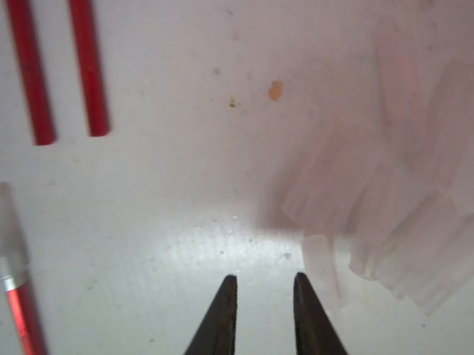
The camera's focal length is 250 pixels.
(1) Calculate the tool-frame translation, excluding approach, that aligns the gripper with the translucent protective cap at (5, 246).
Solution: 0.158 m left, then 0.030 m down
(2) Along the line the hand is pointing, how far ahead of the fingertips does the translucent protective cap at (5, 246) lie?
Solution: ~0.045 m
